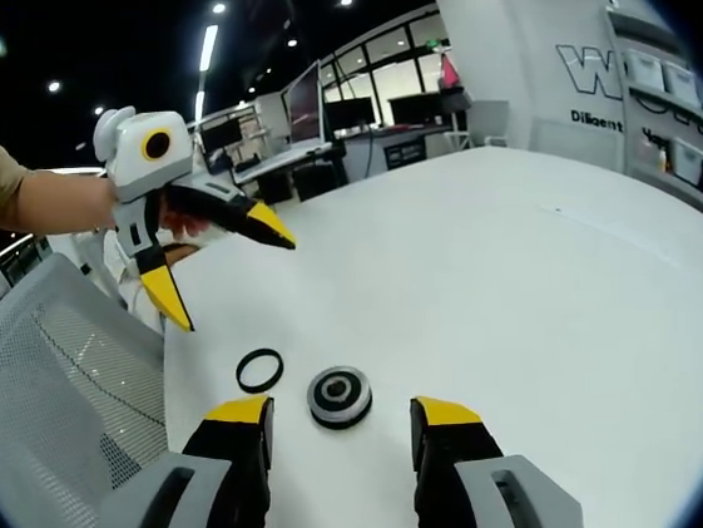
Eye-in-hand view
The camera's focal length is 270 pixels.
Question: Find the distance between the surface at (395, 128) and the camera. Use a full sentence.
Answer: The z-distance from the camera to the surface at (395, 128) is 2.11 m.

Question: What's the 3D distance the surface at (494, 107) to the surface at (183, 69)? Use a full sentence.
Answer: The direct distance between the surface at (494, 107) and the surface at (183, 69) works out to 3.53 m.

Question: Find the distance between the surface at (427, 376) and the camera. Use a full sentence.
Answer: The photo places the surface at (427, 376) at a depth of 0.17 m.

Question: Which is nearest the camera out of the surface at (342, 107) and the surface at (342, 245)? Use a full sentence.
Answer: Of the two, the surface at (342, 107) and the surface at (342, 245), the one nearest the camera is the surface at (342, 245).

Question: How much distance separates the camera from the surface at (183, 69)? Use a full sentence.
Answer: The photo places the surface at (183, 69) at a depth of 2.16 m.

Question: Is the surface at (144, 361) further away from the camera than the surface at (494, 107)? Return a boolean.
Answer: false

